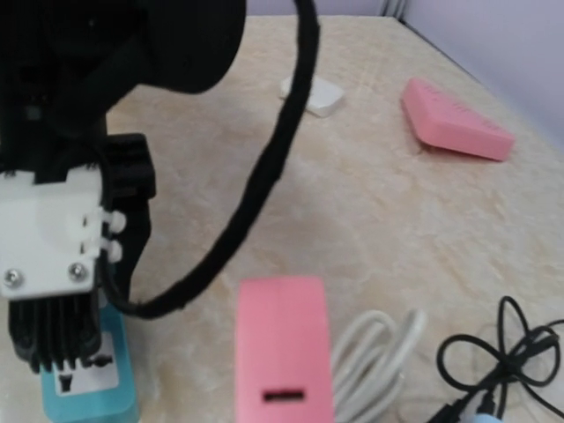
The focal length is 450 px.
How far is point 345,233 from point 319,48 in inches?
13.82

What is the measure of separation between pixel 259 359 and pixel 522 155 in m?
0.561

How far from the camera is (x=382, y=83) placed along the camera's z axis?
0.584 meters

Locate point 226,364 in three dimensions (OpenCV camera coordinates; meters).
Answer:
(-0.033, 0.097, 0.276)

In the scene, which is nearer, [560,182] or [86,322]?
[86,322]

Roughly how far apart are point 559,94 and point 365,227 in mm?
429

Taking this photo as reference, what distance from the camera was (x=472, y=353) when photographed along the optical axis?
0.312 m

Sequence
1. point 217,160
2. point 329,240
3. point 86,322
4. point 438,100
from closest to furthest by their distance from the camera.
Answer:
point 86,322 → point 329,240 → point 217,160 → point 438,100

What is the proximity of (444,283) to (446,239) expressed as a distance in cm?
5.2

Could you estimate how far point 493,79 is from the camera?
2.216ft

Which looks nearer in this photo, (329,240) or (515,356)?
(515,356)

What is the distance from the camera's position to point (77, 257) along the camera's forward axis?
17.1 centimetres

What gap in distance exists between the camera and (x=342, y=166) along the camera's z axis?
437mm

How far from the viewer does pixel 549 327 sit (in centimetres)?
32.8

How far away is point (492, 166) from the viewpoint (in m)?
0.495

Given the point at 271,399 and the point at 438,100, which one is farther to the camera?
the point at 438,100

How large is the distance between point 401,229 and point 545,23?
444 millimetres

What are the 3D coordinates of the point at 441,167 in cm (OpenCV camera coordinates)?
(17.8, -4.8, 47.1)

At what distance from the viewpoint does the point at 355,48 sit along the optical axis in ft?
2.123

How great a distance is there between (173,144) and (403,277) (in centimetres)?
23.8

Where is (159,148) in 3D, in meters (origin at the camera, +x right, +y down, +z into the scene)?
(-0.110, -0.058, 0.406)

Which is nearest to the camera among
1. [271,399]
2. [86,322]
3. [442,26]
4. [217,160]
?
[271,399]

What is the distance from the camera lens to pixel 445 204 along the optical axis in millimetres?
427
